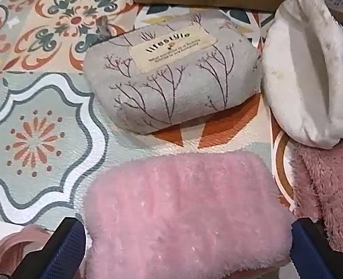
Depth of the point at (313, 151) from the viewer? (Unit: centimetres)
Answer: The camera is 14.3cm from the point at (313, 151).
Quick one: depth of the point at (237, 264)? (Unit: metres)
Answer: 0.098m, roughly.
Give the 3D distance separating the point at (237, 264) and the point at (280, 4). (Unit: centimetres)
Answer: Around 18.3cm, point to point.
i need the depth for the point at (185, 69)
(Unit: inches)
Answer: The camera is 6.0in from the point at (185, 69).
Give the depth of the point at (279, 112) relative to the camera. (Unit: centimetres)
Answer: I'd say 16.0cm.
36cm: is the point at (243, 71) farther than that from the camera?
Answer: no
